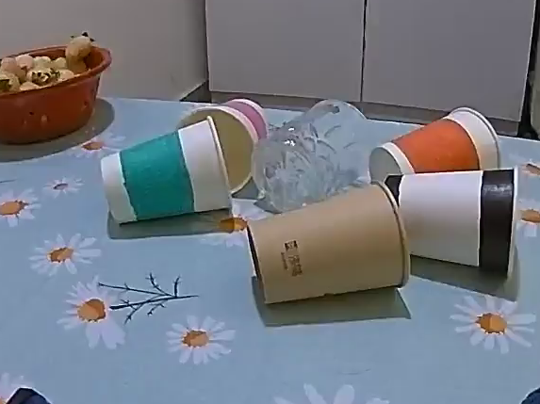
Lengthwise, the teal-banded cup located at (171,174) comes in at around 92 mm.
A grasp on the tan paper cup located at (348,242) requires a jaw opening of about 55 mm.
Based on the photo, the length of the tan paper cup located at (348,242) is estimated at 90 mm.
The tan paper cup located at (348,242) has a depth from the camera of 336 mm.
Seen from the camera, of the teal-banded cup located at (171,174) and the red bowl the further one is the red bowl.
The span of the teal-banded cup located at (171,174) from edge to edge is 59 mm.
